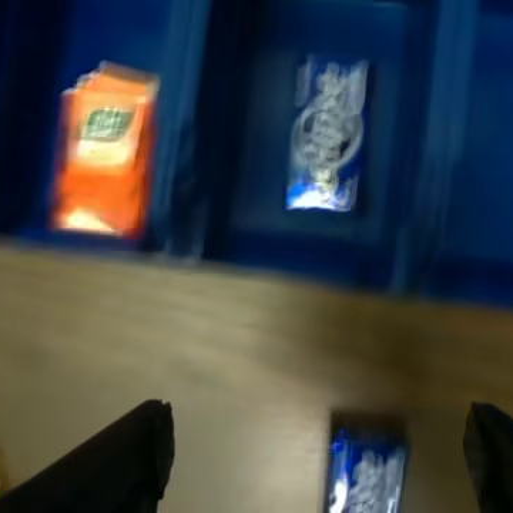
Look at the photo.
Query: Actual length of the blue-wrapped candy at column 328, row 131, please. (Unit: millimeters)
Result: 74
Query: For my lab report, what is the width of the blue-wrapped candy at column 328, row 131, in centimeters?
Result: 3.4
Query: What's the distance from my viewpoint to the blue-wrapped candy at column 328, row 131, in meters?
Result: 0.221
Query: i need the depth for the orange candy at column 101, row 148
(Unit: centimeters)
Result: 19.9
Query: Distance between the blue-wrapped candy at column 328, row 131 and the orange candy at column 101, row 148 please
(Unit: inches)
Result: 4.0
